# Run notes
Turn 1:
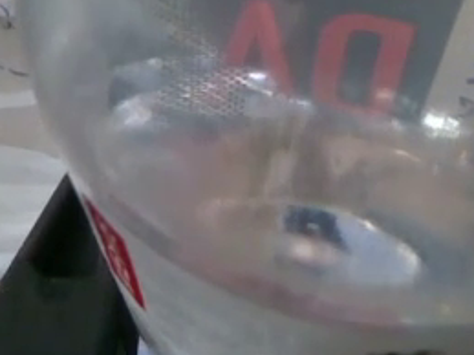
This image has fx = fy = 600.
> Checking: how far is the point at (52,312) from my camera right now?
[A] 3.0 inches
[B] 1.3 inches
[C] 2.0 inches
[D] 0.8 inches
A
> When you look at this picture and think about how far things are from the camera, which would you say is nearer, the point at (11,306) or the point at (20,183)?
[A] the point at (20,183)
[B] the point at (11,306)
B
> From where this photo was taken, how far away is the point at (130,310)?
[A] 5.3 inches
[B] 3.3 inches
B
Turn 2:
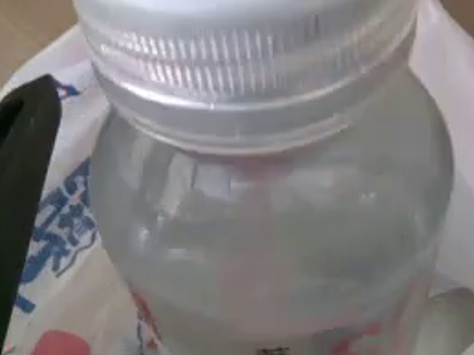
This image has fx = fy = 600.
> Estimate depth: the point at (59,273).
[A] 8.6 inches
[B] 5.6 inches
A
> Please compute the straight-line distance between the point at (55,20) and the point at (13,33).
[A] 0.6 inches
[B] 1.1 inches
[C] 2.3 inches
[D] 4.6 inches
B
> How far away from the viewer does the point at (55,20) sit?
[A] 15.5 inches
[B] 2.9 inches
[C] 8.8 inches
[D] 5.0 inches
A
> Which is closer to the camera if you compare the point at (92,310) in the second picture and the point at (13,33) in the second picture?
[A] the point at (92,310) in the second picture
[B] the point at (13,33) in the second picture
A
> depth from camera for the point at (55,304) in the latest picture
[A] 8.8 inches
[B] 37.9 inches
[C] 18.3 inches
A
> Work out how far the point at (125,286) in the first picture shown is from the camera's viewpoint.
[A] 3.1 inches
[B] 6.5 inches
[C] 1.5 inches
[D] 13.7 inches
A
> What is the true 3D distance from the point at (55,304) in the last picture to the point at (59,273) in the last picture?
0.6 inches
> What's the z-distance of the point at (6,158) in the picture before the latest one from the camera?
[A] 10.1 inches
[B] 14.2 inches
A
